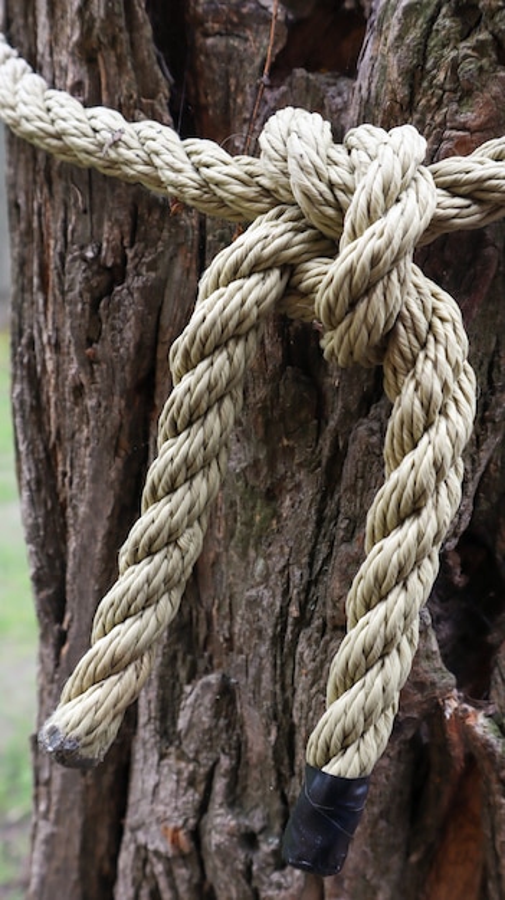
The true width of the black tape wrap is 0.9 inches.
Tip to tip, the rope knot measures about 3.5 inches.
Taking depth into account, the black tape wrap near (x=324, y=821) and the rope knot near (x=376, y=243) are 8.3 inches apart.
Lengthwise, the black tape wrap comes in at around 1.4 inches.
